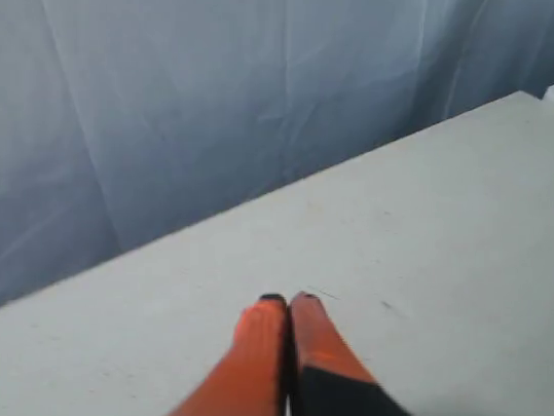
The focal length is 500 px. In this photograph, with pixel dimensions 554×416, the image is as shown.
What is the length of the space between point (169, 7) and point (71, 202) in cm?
23.7

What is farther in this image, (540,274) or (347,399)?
(540,274)

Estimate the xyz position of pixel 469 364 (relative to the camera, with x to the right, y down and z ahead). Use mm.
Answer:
(153, 124, 407)

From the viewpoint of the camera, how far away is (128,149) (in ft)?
1.831

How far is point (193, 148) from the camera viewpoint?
1.973 ft

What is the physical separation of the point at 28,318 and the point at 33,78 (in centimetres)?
21.3

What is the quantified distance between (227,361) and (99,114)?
0.478 metres

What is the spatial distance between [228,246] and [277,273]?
58mm

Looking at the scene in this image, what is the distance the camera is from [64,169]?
536mm

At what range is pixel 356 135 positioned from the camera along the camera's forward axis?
2.411 ft

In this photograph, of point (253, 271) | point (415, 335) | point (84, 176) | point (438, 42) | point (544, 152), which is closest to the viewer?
point (415, 335)

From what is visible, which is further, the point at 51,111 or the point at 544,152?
the point at 544,152

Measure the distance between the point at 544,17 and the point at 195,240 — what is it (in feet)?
2.194

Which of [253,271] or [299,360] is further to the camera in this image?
[253,271]

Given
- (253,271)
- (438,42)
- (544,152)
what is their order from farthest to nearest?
(438,42)
(544,152)
(253,271)

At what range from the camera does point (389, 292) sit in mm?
457

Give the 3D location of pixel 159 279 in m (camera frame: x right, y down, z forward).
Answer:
(-0.107, 0.065, 0.466)

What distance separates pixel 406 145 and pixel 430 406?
1.091 feet

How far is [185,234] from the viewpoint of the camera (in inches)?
19.91

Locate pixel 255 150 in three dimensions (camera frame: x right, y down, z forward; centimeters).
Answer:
(-2.8, -7.5, 65.3)

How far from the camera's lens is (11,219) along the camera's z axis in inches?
21.40

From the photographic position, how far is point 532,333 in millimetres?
427

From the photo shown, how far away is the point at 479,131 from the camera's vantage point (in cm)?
64.6
